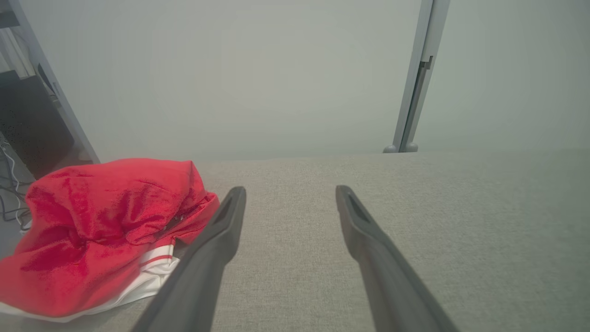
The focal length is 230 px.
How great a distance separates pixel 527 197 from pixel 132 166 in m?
0.509

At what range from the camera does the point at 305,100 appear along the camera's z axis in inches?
25.76

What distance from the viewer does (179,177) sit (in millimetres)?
251

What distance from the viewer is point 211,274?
0.227 ft

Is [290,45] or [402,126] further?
[402,126]

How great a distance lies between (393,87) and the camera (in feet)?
2.114

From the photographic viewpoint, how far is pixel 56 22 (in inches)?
20.13

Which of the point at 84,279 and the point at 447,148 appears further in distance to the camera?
the point at 447,148

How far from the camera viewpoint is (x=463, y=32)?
574 mm

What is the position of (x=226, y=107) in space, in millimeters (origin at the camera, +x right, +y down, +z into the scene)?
(-200, -199, 654)

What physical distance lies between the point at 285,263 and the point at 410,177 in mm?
248

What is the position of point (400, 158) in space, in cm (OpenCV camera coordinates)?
(20.2, -3.3, 43.2)

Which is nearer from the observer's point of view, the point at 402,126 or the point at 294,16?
the point at 294,16

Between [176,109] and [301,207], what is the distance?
0.541 meters

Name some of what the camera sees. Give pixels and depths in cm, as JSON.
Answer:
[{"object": "garment", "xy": [101, 230], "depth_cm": 21.1}]

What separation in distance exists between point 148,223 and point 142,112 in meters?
0.564

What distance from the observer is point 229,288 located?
0.223 metres

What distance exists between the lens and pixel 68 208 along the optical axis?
20.1cm
